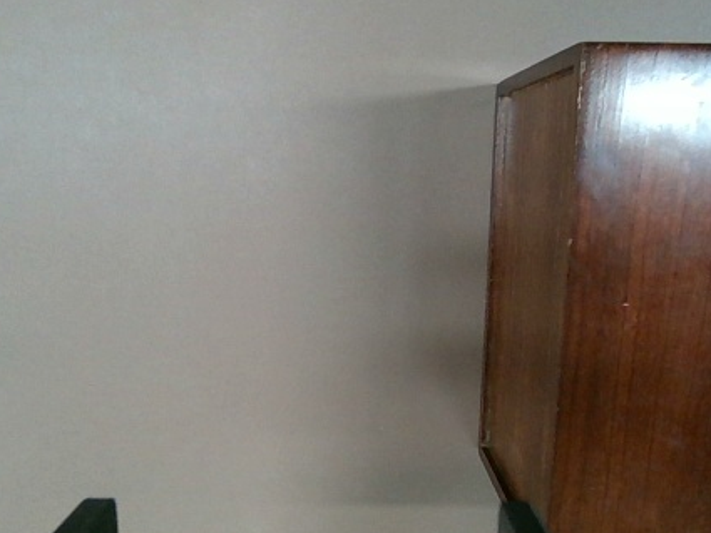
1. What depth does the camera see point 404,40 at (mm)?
572 millimetres.
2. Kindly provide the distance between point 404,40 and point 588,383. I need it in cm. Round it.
34 centimetres.
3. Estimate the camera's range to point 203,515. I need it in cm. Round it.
64 centimetres.
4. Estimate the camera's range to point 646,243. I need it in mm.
387 millimetres.
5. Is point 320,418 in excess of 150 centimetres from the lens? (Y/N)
N.
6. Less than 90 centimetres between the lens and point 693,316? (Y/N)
Y.
